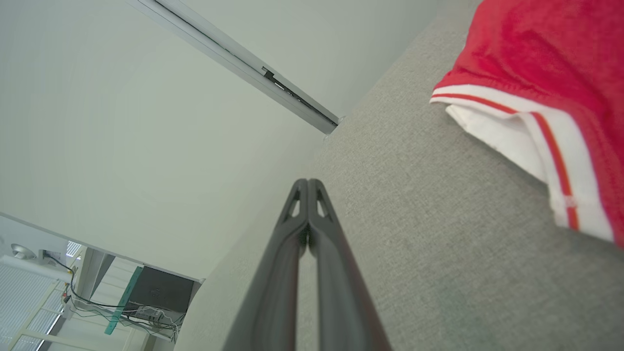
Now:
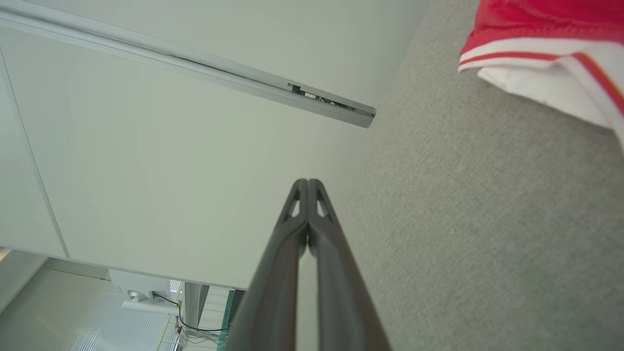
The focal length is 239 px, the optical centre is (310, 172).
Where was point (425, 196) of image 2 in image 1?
[371, 207]
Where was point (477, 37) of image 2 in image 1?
[453, 77]
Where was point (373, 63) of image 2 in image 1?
[348, 76]
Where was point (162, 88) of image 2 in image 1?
[118, 23]
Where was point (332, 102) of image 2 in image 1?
[299, 99]
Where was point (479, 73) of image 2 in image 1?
[448, 108]
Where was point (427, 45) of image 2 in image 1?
[404, 73]
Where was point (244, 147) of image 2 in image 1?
[197, 117]
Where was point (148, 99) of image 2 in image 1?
[98, 29]
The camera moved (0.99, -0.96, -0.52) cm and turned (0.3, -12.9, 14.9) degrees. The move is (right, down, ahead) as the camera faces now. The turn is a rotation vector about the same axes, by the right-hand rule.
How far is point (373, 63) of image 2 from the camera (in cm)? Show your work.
Match in image 1: (348, 76)
Lens distortion: small
Corrected for the turn = (348, 76) rotated by (-0.3, 12.9, -14.9) degrees = (377, 59)
Parallax in x = 377 - 373 = 4 px, too small to triangulate
Estimated depth: about 61.4 cm
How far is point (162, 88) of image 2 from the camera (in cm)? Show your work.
Match in image 1: (118, 23)
Lens distortion: too large to triangulate
Estimated depth: about 65.9 cm
